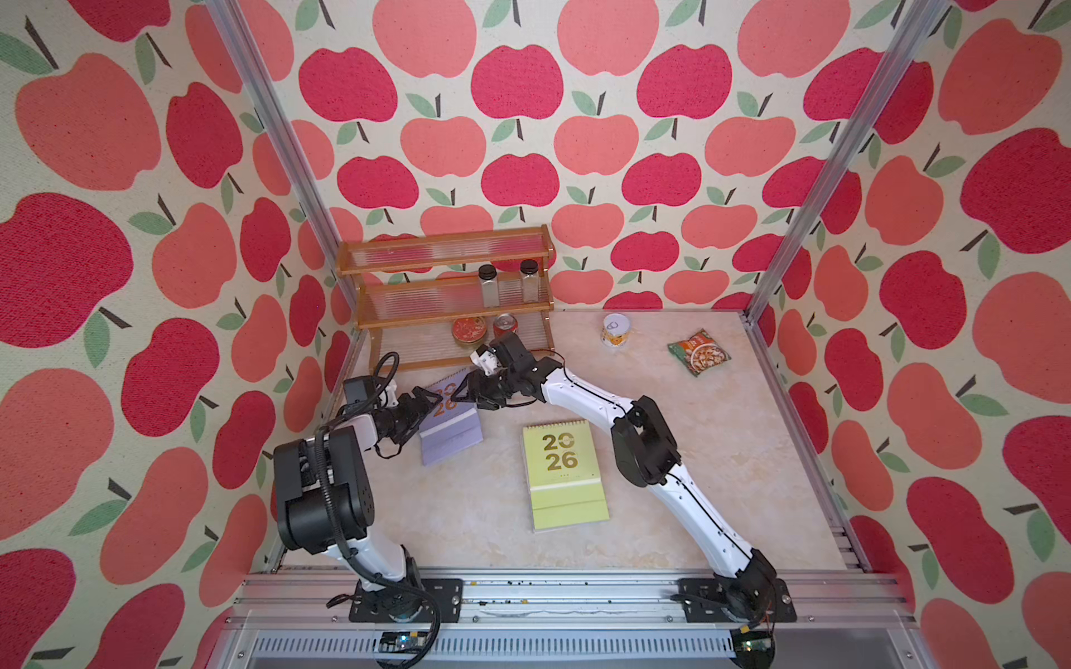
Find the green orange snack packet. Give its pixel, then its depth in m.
(698, 353), 1.093 m
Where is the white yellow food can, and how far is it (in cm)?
(616, 326), 111.3 cm
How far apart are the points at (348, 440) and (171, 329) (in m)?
0.36
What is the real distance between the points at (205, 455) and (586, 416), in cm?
64.2
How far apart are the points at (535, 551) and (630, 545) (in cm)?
18.9
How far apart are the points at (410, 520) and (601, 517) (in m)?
0.39
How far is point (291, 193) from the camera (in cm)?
92.3
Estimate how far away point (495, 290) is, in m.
0.98
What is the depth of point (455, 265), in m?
1.15
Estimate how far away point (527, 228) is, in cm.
104.4
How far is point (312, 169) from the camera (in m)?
0.93
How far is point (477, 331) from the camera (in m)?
1.12
